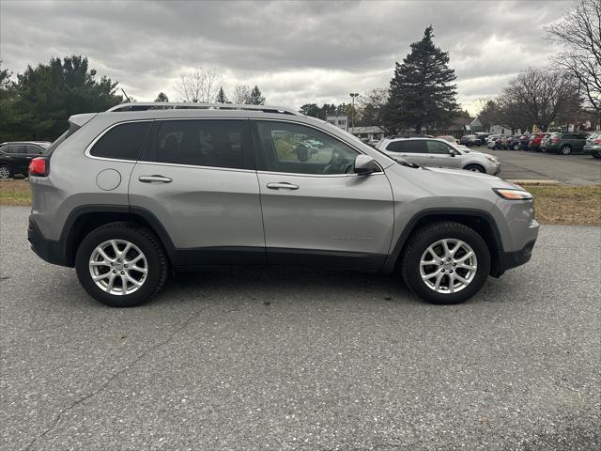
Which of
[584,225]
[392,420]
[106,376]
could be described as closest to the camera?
[392,420]

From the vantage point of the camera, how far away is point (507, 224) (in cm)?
387

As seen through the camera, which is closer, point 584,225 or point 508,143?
point 584,225

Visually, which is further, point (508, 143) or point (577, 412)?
point (508, 143)

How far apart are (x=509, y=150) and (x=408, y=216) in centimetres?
4713

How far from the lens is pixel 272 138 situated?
395 cm

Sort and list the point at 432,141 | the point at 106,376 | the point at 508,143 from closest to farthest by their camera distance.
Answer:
1. the point at 106,376
2. the point at 432,141
3. the point at 508,143

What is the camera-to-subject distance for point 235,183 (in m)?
3.74

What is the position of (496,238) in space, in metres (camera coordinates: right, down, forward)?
(1.74, 0.11, 3.88)

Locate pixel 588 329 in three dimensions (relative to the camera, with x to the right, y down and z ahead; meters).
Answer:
(2.31, 0.83, 3.49)

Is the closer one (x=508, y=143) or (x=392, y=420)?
(x=392, y=420)

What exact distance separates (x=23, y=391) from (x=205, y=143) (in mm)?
2280

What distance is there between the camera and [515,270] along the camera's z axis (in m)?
5.03

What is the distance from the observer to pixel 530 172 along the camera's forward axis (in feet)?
68.7

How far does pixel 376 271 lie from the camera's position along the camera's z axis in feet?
12.9

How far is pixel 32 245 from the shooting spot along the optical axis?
13.2 feet

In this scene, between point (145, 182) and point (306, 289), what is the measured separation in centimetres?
184

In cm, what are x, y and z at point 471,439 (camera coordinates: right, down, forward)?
(90, 112, 228)

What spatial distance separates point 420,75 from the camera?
199ft

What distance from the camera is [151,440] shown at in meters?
2.26

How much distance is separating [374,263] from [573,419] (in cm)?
184

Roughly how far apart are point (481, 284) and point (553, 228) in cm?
426

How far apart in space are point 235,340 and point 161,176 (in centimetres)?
155
